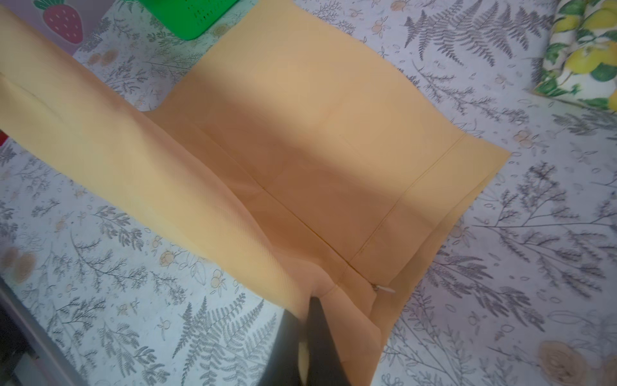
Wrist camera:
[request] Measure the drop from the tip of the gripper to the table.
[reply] 126mm.
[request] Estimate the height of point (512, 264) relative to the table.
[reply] 0mm.
